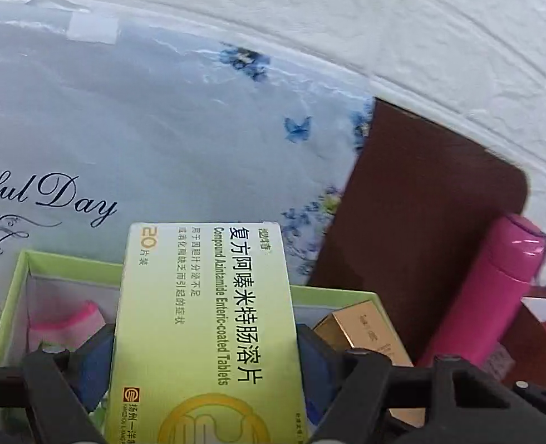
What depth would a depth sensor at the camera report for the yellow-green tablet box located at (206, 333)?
133 mm

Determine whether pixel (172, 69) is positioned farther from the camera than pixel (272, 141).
no

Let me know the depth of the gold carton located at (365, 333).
317 mm

